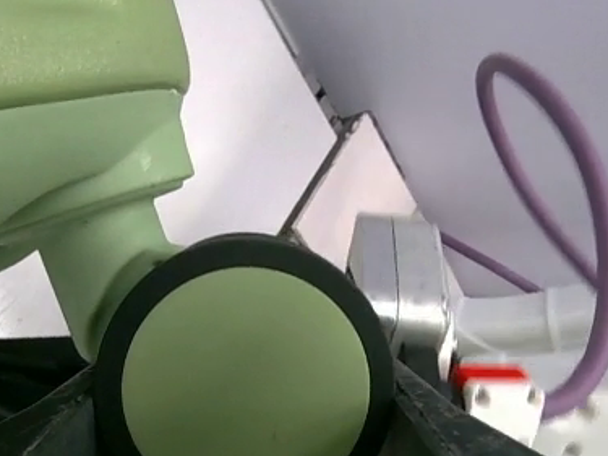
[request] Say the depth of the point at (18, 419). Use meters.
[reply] Around 0.095 m
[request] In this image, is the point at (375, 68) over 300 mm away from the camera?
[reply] Yes
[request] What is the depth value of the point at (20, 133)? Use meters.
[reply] Around 0.111 m
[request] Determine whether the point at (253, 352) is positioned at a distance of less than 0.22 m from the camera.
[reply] Yes
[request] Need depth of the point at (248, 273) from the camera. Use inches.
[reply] Around 4.4 in
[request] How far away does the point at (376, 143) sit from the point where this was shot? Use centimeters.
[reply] Around 65.5 cm
